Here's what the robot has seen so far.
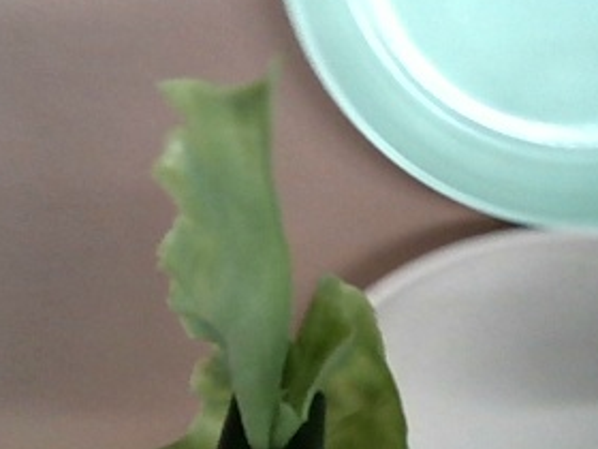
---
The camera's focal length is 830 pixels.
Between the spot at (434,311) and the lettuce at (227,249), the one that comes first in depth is the lettuce at (227,249).
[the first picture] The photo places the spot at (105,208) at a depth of 301 millimeters.
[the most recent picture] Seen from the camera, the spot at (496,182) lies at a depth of 267 millimeters.
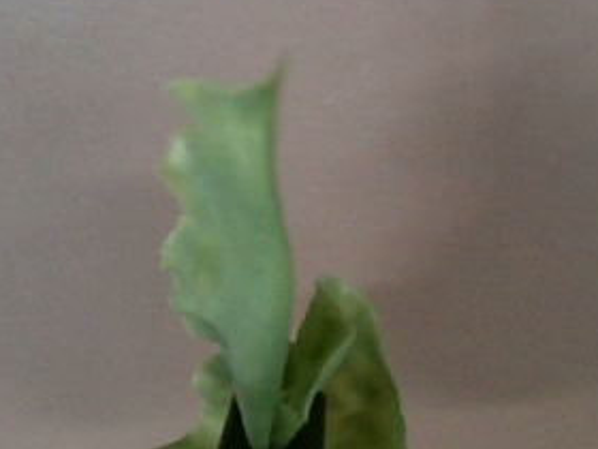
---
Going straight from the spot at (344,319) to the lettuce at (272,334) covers 14 millimeters.
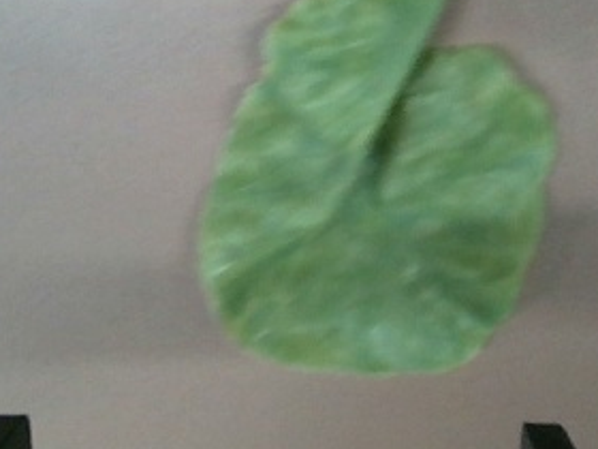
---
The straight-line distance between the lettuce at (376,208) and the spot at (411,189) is 12 millimeters.
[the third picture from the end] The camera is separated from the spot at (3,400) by 333 millimeters.
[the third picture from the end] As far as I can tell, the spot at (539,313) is 293 millimeters from the camera.
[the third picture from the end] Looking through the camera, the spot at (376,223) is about 294 millimeters away.
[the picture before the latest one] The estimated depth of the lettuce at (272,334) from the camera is 142 millimeters.
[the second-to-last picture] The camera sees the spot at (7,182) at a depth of 263 millimeters.
